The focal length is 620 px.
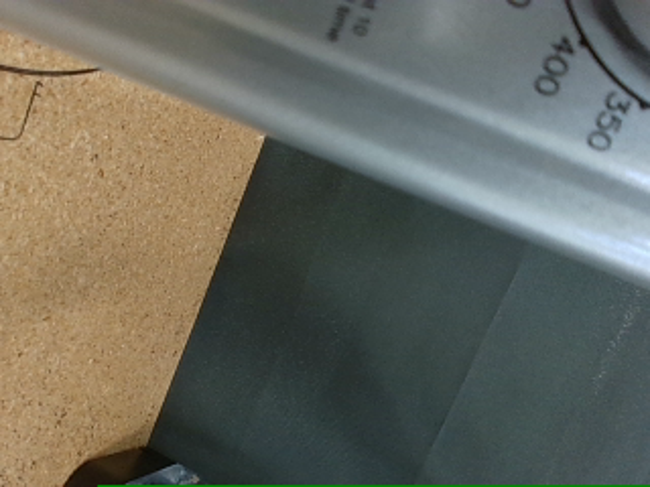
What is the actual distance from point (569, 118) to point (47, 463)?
1.191 feet

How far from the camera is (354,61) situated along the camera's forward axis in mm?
70

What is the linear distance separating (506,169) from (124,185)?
0.262m

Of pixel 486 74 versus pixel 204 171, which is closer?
pixel 486 74

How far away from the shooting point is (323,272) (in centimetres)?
43.9

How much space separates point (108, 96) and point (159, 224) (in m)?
0.102

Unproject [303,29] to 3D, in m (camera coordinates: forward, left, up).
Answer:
(0.070, 0.003, 0.024)

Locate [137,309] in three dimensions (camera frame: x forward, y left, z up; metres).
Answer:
(0.369, 0.117, -0.041)

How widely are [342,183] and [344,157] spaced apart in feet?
1.167

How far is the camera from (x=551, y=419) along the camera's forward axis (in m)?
0.406

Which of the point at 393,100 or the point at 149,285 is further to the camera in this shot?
the point at 149,285

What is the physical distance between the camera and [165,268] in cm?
38.2

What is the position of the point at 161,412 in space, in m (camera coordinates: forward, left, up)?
(0.488, 0.135, -0.135)

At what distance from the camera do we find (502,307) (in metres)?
0.407

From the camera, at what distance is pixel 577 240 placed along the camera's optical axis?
2.80 inches

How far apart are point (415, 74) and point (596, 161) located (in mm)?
22

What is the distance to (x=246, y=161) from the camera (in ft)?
1.401

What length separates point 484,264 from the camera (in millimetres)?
407

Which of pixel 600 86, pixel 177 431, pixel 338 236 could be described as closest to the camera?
pixel 600 86

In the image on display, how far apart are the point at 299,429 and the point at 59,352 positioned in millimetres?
203

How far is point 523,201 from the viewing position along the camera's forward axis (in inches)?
2.78

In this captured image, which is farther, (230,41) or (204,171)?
(204,171)

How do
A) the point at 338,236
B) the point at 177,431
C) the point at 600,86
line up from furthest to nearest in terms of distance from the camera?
the point at 177,431
the point at 338,236
the point at 600,86
